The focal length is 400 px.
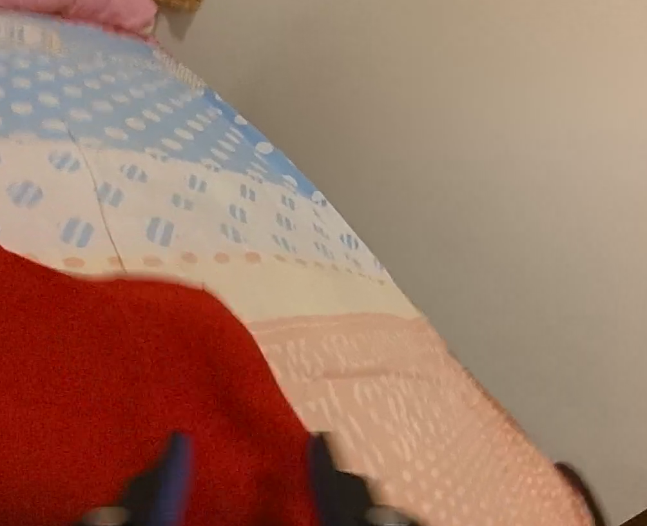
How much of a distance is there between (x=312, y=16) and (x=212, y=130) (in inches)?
53.13

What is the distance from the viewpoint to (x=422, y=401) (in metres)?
0.381

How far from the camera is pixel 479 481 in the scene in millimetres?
351

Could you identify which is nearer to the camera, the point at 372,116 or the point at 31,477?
the point at 31,477

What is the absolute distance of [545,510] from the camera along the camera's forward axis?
390 mm

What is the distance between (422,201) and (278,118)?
817 millimetres

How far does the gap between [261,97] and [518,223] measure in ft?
4.288

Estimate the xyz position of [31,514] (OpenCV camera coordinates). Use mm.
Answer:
(-86, 73, 75)

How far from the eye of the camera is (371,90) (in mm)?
1451

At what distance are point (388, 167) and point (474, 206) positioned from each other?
0.358 meters

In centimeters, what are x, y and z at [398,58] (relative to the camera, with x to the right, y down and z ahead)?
(31.7, -78.9, 135.4)

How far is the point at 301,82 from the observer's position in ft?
5.451

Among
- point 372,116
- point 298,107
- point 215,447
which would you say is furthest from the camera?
point 298,107

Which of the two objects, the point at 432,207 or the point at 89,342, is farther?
the point at 432,207

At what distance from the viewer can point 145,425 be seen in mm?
133

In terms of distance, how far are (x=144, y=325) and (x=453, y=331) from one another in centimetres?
130.1

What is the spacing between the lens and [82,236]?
25.1 centimetres

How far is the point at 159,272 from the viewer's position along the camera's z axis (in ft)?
0.905

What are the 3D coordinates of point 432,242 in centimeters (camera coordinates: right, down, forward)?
(39.2, -8.2, 137.4)

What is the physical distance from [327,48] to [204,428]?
67.98 inches

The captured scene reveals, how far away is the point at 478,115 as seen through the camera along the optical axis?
1.207 m

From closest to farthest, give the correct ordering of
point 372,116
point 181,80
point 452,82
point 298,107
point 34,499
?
point 34,499 < point 181,80 < point 452,82 < point 372,116 < point 298,107
